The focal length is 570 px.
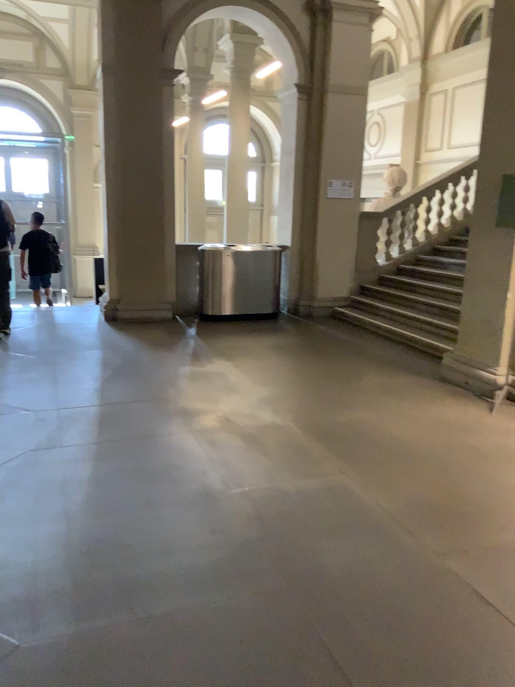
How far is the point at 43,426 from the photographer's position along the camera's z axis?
12.8ft

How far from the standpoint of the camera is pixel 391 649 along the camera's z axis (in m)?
2.01

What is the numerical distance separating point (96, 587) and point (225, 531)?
2.15ft

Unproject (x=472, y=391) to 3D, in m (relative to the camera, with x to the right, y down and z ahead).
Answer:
(1.84, 0.48, 4.86)

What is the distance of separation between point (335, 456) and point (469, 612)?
1.44m

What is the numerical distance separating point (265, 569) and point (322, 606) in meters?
0.31

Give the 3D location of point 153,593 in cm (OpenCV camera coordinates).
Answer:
(-41, 102, 226)

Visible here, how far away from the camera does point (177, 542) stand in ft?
8.55

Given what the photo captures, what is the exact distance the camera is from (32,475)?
3.19 m

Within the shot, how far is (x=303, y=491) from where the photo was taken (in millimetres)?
3125

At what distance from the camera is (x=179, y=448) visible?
143 inches

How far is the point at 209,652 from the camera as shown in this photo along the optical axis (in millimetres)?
1963

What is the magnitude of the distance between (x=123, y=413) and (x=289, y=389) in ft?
4.69

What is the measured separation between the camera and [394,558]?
8.32 ft

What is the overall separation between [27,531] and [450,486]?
2251mm

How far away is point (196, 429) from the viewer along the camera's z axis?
3.95 metres

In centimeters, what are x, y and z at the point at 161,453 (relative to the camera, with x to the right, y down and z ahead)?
(-59, 73, 354)
